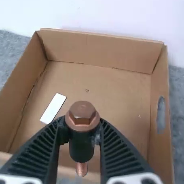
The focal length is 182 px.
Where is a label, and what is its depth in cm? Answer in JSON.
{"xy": [52, 108], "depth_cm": 27.8}
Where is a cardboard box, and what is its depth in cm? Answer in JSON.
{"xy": [96, 55], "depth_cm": 30.3}
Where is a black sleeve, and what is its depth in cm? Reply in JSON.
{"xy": [80, 147], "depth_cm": 12.3}
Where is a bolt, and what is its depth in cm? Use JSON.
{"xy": [82, 115], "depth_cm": 11.3}
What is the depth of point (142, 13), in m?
0.270
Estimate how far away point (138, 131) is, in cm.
25.8
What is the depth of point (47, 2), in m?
0.297
